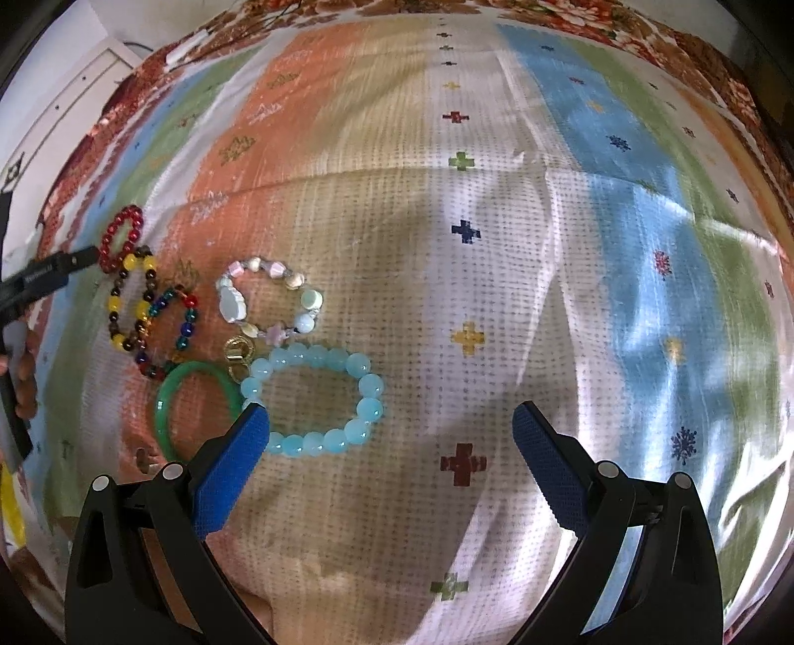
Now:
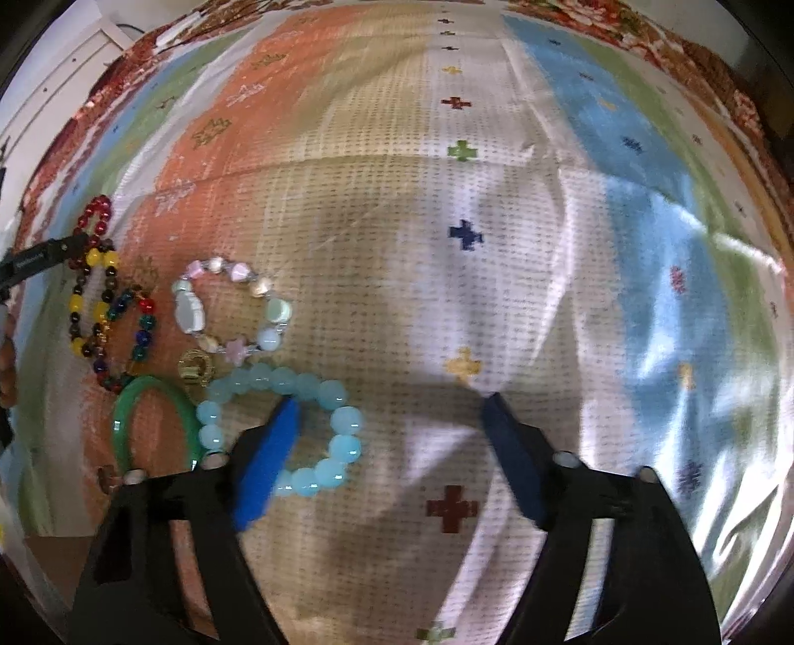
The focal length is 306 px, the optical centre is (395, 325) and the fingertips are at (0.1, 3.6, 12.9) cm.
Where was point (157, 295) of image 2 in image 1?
[198, 292]
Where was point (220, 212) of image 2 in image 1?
[254, 220]
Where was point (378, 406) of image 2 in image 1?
[397, 373]
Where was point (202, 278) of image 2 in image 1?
[242, 276]
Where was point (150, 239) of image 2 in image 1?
[187, 245]
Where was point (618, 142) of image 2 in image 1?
[605, 141]
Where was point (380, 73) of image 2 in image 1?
[387, 91]
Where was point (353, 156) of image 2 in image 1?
[368, 170]
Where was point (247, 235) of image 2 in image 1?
[281, 239]
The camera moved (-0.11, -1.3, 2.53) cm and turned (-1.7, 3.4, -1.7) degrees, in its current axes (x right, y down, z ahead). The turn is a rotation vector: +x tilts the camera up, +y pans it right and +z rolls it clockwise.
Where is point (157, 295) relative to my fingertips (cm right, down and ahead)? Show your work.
In image 1: (198, 292)
Lens distortion: large, but it has little effect on this depth
Without the rotation = (198, 292) rotated by (1.7, -3.4, 1.7) degrees = (172, 275)
Shift in y = 275 - 295 = -20 px
Pixels from centre = 275 - 325 = -50 px
Depth = (focal length * move down - pixels from centre * move ahead) / shift = (306 * (-1.3) - (-50) * 2.53) / (-20) = (-397.8 - (-126.5)) / (-20) = -271.3 / (-20) = 13.6 cm
Right of the camera: about -13.8 cm
Down from the camera: about -1.7 cm
Offset = (right, down, depth) - fingertips = (-13.8, -1.7, 13.6) - (0.1, 3.6, 12.9) = (-13.9, -5.3, 0.7) cm
Is that point where the fingertips would close? no
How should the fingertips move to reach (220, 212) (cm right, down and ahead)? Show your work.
In image 1: (254, 220)
Lens distortion: too large to triangulate
Depth: about 14.7 cm
Right of the camera: about -10.2 cm
Down from the camera: about -6.6 cm
Offset = (right, down, depth) - fingertips = (-10.2, -6.6, 14.7) - (0.1, 3.6, 12.9) = (-10.3, -10.2, 1.8) cm
Is that point where the fingertips would close? no
